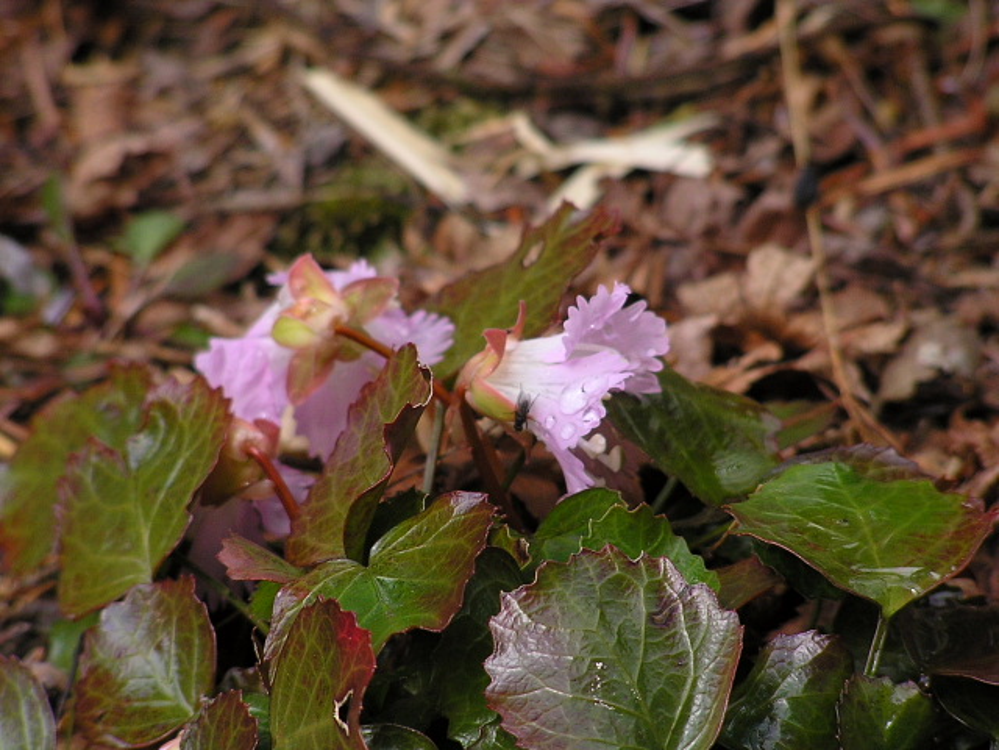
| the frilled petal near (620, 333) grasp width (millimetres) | 15 |
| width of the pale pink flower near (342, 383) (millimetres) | 49 |
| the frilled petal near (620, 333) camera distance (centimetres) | 25.6 |
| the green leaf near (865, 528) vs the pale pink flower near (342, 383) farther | pale pink flower |
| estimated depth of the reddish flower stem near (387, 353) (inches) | 10.7 |
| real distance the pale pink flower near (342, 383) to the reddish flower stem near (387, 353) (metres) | 0.021 |
